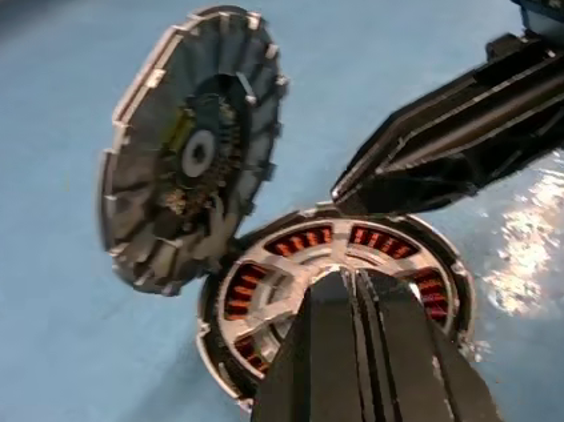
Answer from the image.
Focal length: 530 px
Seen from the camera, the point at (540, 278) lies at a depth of 20.8 centimeters.
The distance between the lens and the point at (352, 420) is 6.2 centimeters.
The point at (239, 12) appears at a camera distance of 14.3 centimeters.
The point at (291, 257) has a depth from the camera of 19.4 centimeters.
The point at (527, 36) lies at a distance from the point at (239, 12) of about 8.4 centimeters.
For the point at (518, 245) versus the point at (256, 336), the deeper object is the point at (518, 245).
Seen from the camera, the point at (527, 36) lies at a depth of 15.1 centimeters.
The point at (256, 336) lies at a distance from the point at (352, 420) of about 11.4 centimeters.
